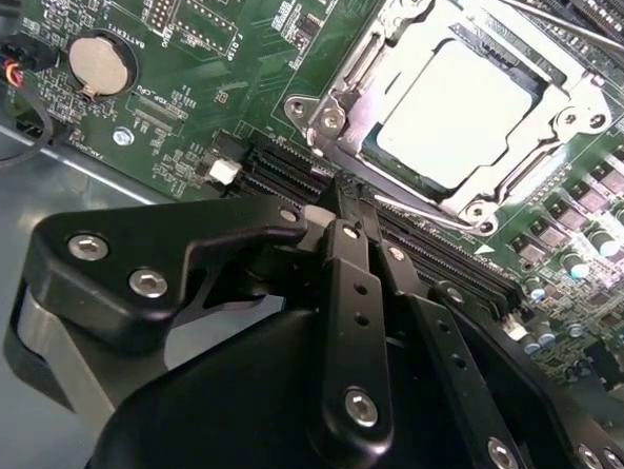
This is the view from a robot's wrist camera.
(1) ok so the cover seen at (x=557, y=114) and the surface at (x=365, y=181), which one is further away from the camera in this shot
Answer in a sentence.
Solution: It's the surface at (x=365, y=181).
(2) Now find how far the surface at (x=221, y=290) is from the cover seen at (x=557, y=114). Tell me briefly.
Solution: ~127 mm
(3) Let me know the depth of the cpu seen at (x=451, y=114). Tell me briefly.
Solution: Somewhere near 142 mm.
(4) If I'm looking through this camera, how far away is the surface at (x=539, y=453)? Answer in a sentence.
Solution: Its depth is about 83 mm.
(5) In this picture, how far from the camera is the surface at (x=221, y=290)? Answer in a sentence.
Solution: Its depth is about 104 mm.
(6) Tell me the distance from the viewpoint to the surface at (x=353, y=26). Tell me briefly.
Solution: Estimated at 135 mm.
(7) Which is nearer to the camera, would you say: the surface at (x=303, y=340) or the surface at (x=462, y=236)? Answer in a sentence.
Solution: The surface at (x=303, y=340) is nearer the lens.
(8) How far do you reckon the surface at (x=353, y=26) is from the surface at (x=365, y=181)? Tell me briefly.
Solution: approx 59 mm
